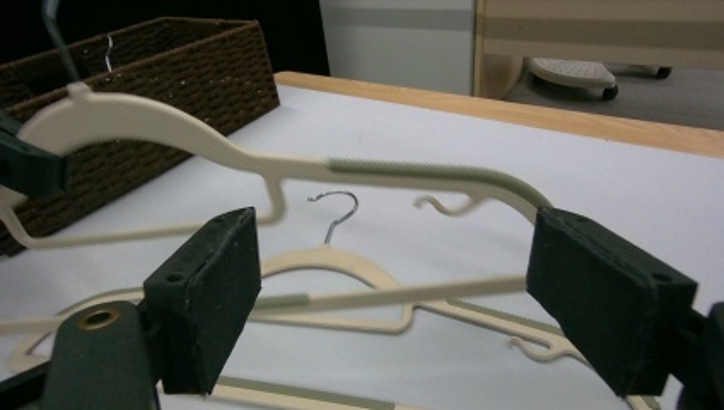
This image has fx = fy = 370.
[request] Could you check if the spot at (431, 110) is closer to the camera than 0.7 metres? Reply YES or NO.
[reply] YES
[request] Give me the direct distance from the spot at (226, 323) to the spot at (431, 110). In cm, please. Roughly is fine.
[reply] 45 centimetres
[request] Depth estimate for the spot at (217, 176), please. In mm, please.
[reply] 427 millimetres
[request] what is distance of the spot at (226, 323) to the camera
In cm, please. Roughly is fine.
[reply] 8 centimetres
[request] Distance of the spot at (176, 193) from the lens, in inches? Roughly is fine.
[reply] 16 inches
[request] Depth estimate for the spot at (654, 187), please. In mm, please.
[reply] 311 millimetres
